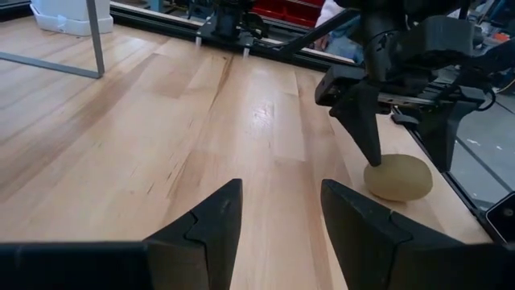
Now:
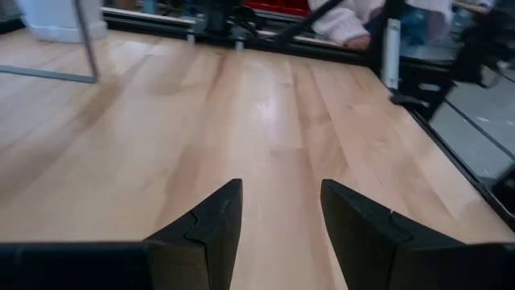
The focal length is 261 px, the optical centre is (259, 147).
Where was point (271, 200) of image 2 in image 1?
[274, 213]
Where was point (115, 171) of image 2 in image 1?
[117, 172]
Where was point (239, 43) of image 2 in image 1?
[245, 50]
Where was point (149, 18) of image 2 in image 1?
[157, 16]
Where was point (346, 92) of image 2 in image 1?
hidden
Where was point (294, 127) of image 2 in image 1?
[298, 139]
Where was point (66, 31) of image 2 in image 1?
[72, 23]
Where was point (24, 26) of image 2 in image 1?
[31, 15]
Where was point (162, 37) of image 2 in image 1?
[169, 37]
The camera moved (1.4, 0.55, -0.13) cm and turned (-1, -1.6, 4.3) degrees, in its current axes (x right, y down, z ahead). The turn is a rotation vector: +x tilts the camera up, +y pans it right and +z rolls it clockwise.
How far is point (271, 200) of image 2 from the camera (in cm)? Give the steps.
Same point in image 1: (274, 213)
Lens distortion: small
Without the rotation = (274, 213) rotated by (1, 1.6, -4.3) degrees = (286, 207)
Disparity in x = 286 - 271 = 15 px
Pixels from centre = 286 - 259 = 27 px
Depth = (focal length * move right - pixels from centre * move ahead) / disparity = (261 * 1.4 - 27 * (-0.13)) / 15 = (365.4 - (-3.51)) / 15 = 368.91 / 15 = 24.6 cm
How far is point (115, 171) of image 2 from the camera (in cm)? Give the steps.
Same point in image 1: (117, 172)
Lens distortion: small
Without the rotation = (117, 172) rotated by (1, 1.6, -4.3) degrees = (129, 177)
Disparity in x = 129 - 115 = 14 px
Pixels from centre = 129 - 259 = -130 px
Depth = (focal length * move right - pixels from centre * move ahead) / disparity = (261 * 1.4 - (-130) * (-0.13)) / 14 = (365.4 - 16.9) / 14 = 348.5 / 14 = 24.9 cm
